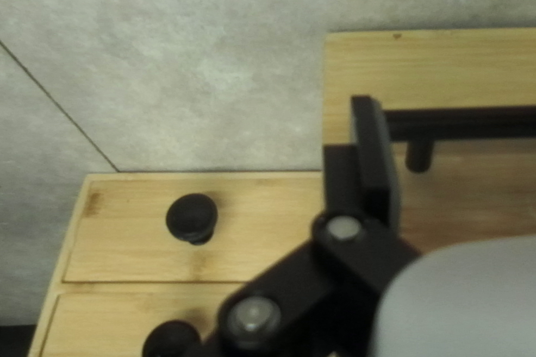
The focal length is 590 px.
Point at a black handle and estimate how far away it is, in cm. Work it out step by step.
Position in the image: (191, 217)
Opposite edges: (184, 240), (199, 193)
Apparent size = sqrt((199 - 184)**2 + (240 - 193)**2) = 49 px
Real size ~ 3.0 cm
Depth = focal length * real size / apparent size = 590 * 3.0 / 49 = 36.1 cm
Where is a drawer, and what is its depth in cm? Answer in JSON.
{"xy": [126, 249], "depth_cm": 37.4}
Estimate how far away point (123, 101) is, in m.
0.35
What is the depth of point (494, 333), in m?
0.07
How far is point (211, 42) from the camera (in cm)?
30.3
